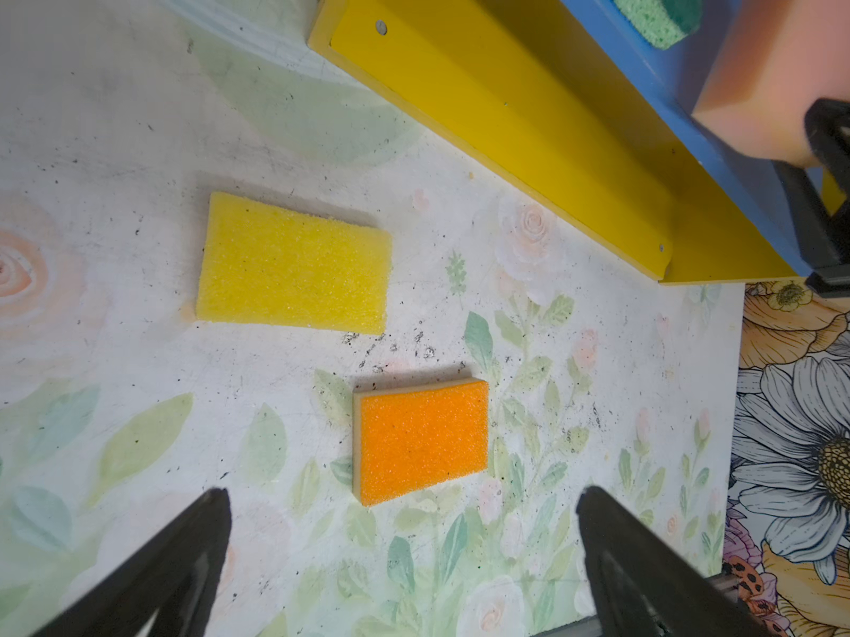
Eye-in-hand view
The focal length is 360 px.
**If you extend the line from the cream rectangular foam sponge at pixel (803,49) through the yellow sponge at pixel (293,268) beyond the yellow sponge at pixel (293,268), does it keep heading right or left horizontally?**
left

**In 'from the camera, the cream rectangular foam sponge at pixel (803,49) is on the ___ of the yellow sponge at pixel (293,268)', which option is correct, left or right?**
right

**If a vertical line swept across the image from right to left, which would it hit last: the orange sponge at pixel (421,428) or the dark green sponge at pixel (661,23)?**
the orange sponge

**In a photo editor, should I drag the dark green sponge at pixel (661,23) right or left to bring it horizontally closer to the orange sponge at pixel (421,428)?**
left

